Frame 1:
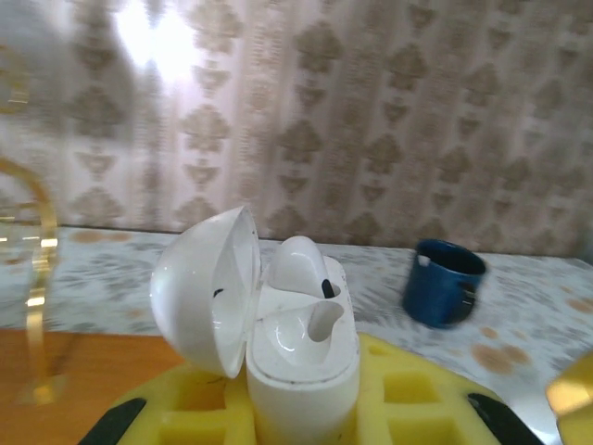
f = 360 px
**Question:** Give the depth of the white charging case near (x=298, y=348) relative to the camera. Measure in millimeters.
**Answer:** ~64 mm.

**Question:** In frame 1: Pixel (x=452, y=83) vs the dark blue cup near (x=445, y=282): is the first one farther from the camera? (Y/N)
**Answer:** Y.

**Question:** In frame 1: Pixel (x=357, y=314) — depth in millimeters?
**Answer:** ~446 mm.

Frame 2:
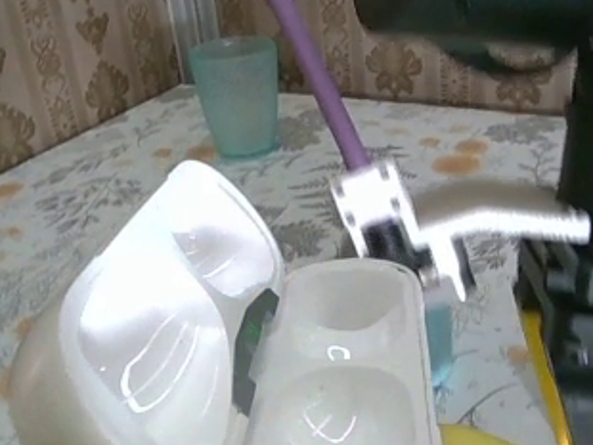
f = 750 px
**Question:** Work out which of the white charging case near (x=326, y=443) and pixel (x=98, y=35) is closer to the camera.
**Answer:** The white charging case near (x=326, y=443).

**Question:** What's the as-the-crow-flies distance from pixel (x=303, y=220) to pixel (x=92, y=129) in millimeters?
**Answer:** ~362 mm.

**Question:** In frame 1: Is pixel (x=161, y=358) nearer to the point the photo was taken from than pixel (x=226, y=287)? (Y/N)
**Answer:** N.

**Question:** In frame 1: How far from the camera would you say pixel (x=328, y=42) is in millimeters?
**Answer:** ~503 mm.

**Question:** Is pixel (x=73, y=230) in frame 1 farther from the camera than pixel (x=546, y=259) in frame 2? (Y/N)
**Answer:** Y.

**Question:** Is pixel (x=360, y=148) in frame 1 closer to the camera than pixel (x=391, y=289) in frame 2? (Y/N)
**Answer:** N.

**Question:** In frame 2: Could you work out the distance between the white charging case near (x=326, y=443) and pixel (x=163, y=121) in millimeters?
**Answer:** ~752 mm.

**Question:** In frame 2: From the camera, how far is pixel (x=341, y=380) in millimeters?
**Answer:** ~81 mm.

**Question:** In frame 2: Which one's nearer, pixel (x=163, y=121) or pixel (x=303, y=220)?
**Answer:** Pixel (x=303, y=220).

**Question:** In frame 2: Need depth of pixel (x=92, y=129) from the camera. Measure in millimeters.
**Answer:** ~827 mm.

